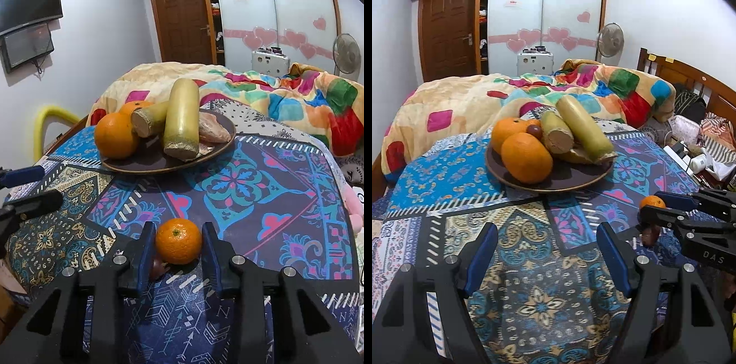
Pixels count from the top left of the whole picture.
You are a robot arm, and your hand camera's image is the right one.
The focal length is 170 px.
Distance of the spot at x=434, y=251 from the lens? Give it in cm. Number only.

13.9

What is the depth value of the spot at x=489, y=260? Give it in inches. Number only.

3.6

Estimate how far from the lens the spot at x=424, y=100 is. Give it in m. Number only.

0.456

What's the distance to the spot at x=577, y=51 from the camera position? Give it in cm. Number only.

166.6

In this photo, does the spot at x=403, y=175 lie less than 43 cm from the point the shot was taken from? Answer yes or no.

yes

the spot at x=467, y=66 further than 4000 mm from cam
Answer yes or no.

no

